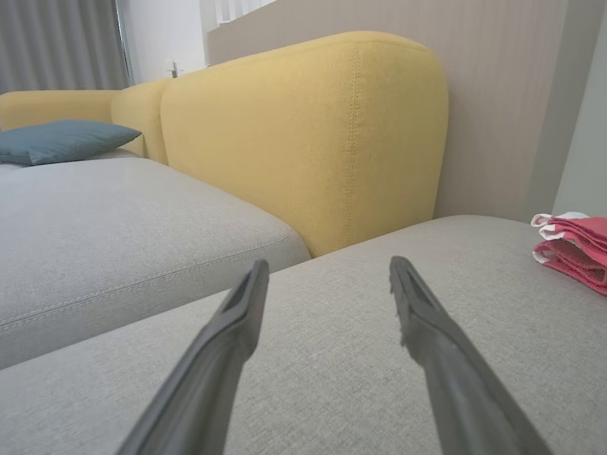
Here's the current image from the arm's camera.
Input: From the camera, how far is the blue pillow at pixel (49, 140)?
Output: About 1.230 m
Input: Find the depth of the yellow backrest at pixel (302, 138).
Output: About 0.579 m
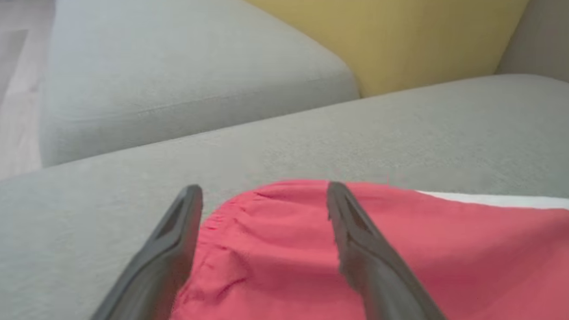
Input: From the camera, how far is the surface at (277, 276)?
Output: About 0.152 m
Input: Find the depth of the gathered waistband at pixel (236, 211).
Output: About 0.174 m
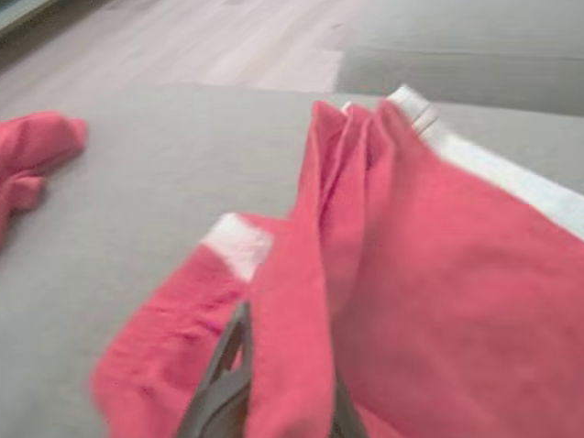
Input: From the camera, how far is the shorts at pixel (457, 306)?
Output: About 0.133 m
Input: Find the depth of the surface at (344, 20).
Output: About 1.430 m
